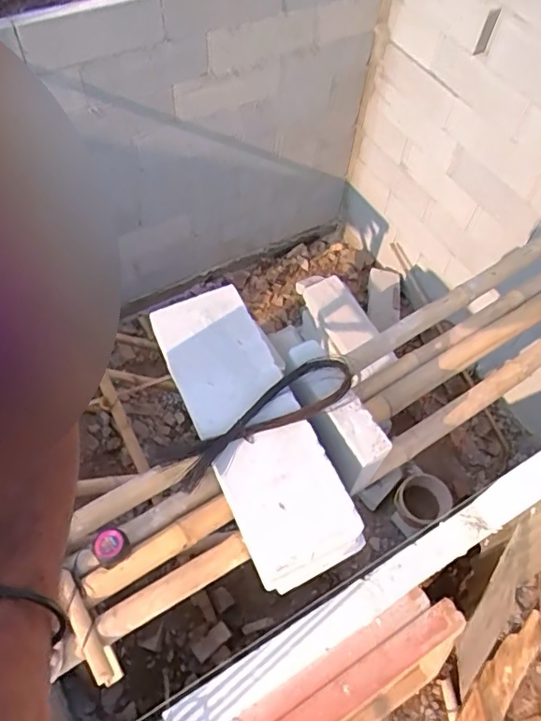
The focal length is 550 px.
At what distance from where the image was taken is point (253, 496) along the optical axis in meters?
1.044

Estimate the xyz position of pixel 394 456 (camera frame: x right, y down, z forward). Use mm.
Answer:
(307, 237, 1358)

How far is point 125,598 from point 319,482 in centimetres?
48.9

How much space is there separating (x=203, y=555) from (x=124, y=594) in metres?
0.179

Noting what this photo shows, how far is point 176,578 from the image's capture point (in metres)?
1.169

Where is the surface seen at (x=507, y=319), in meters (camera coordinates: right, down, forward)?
(0.682, -0.117, 1.579)

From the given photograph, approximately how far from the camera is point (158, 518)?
127.3 cm

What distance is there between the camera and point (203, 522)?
48.79 inches

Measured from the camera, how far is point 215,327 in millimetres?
1242

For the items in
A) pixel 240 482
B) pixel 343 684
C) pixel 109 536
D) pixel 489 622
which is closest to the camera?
pixel 240 482

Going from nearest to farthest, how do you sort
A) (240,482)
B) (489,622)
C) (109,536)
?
(240,482)
(109,536)
(489,622)

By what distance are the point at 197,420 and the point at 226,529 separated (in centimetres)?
28.4

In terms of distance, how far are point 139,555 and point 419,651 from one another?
4.162 feet

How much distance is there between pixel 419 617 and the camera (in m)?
2.053

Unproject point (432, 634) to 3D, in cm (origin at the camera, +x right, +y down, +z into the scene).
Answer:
(58.6, 98.8, 198.2)

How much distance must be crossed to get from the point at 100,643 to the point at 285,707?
3.573ft

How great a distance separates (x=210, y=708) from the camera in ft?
3.603

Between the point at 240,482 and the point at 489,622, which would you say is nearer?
the point at 240,482

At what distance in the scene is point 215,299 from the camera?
4.195ft

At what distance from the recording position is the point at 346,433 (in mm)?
1125

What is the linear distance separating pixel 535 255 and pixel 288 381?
1138 mm

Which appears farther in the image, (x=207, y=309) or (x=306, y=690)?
(x=306, y=690)

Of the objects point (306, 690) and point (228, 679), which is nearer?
point (228, 679)
